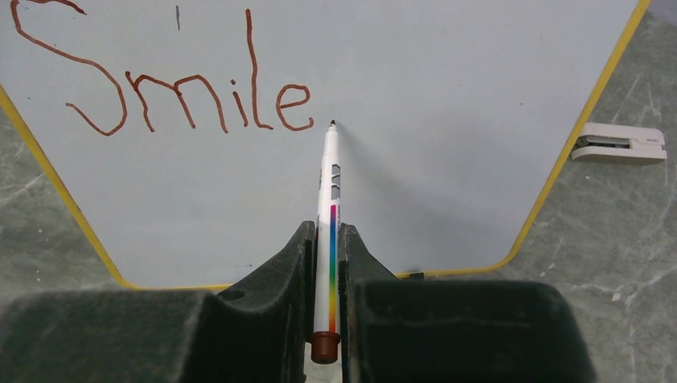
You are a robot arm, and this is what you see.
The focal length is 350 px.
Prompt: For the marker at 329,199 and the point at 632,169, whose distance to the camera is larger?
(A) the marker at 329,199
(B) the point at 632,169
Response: (B)

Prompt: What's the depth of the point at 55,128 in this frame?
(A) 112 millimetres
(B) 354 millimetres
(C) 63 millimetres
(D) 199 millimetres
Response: (D)

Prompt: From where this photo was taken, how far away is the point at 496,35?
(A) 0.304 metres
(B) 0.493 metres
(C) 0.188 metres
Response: (C)

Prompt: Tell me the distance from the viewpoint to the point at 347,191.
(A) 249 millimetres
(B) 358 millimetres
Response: (A)

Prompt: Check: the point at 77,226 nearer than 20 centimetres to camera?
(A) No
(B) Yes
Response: (A)

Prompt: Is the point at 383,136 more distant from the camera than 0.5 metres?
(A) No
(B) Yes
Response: (A)

